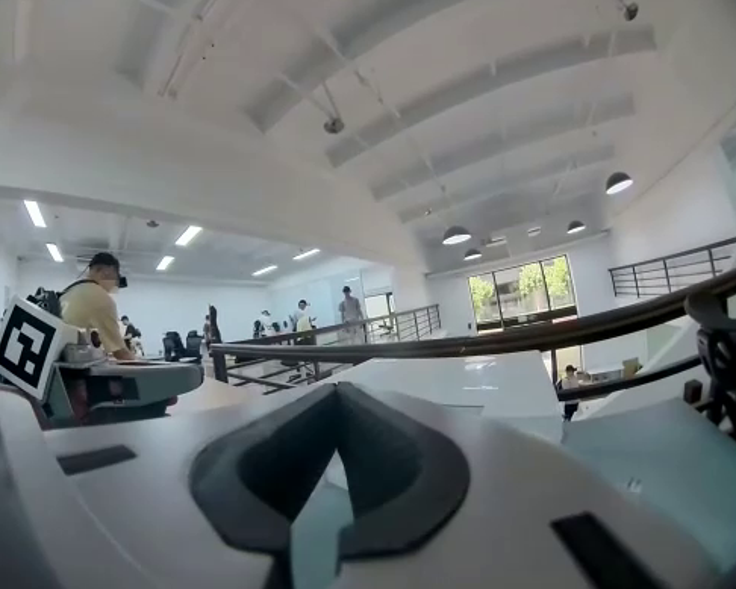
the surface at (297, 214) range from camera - 2.87 m
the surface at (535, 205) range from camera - 4.75 m
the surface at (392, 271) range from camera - 5.24 m
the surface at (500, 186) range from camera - 4.43 m
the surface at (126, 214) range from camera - 1.26 m
